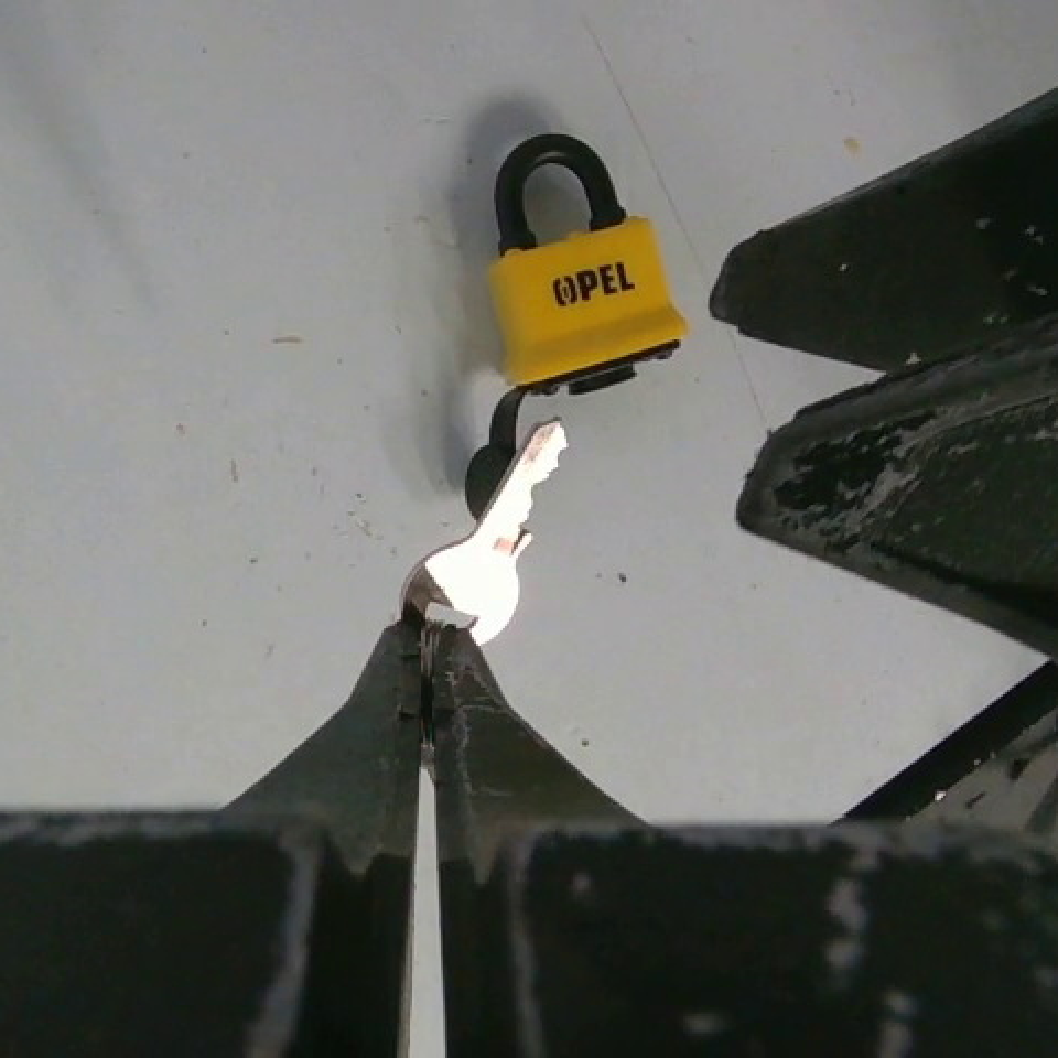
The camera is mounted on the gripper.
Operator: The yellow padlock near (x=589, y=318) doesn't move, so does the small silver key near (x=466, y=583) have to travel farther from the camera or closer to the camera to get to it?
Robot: farther
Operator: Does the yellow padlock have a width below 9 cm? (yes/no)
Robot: yes
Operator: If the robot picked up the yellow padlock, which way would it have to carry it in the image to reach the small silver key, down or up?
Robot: down
